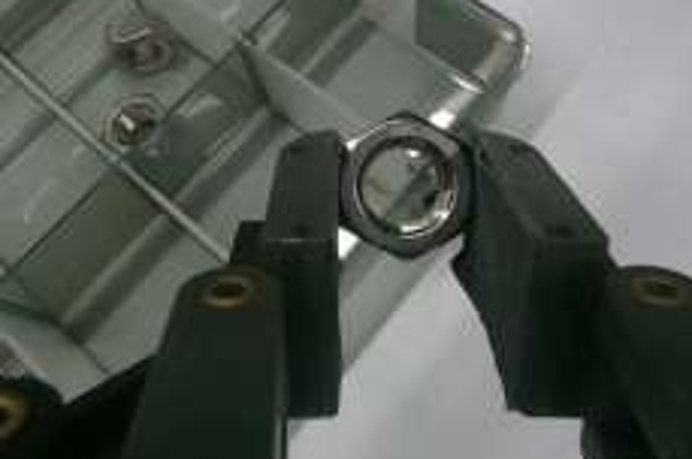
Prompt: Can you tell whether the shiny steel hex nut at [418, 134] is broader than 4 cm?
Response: nope

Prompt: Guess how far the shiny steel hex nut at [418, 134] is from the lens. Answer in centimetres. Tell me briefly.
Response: The shiny steel hex nut at [418, 134] lies at roughly 9 cm from the camera.

